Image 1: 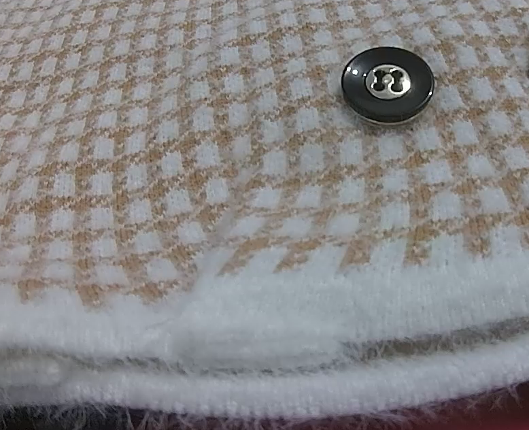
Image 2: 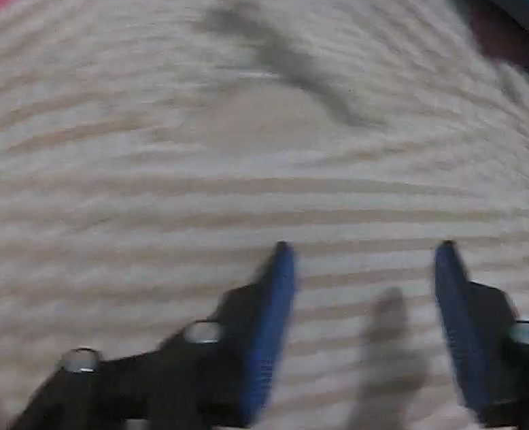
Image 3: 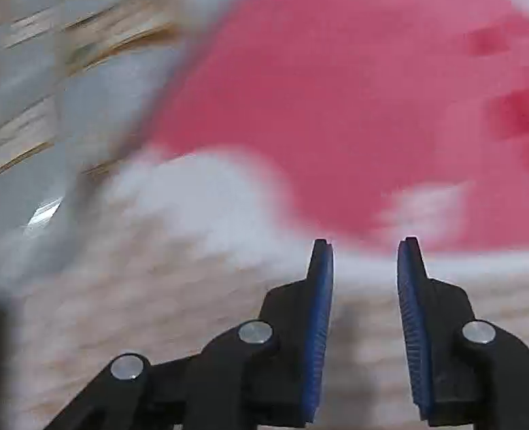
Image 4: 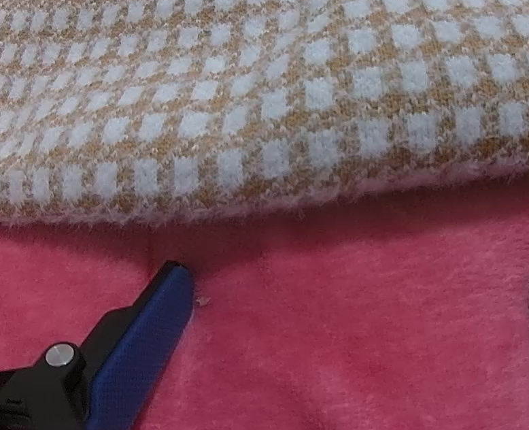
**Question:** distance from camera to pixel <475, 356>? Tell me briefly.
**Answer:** Approximately 3.3 inches.

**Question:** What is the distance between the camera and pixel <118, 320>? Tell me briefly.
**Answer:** Depth: 3.4 inches.

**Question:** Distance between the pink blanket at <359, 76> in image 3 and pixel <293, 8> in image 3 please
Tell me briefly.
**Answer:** It's about 3.8 inches.

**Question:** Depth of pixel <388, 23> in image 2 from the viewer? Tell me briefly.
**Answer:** Approximately 6.8 inches.

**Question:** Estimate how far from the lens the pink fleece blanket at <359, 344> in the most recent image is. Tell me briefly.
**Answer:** Estimated at 3.6 inches.

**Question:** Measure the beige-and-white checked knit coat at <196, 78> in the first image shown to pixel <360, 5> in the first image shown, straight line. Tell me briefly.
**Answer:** 2.3 inches

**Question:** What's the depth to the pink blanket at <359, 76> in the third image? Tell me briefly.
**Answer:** 9.8 inches.

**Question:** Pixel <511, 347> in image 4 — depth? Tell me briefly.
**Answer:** Maybe 3.3 inches.

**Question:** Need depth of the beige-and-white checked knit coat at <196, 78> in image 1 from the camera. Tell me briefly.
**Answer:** It's 4.6 inches away.

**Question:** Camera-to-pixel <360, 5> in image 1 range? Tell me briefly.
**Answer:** 4.8 inches or so.

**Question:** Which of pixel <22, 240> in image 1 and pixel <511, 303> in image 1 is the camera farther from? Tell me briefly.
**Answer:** Pixel <22, 240> in image 1 is the more distant one.

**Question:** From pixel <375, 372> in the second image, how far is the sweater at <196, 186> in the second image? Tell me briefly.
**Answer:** About 3.3 inches apart.

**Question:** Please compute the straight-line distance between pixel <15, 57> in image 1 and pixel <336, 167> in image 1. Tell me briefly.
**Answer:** I'd say 5.0 inches.

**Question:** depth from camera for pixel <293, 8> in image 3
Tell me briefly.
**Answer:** Close to 11.7 inches.

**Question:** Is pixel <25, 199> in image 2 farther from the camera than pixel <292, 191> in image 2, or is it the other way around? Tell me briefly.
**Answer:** I'd go with pixel <292, 191> in image 2.

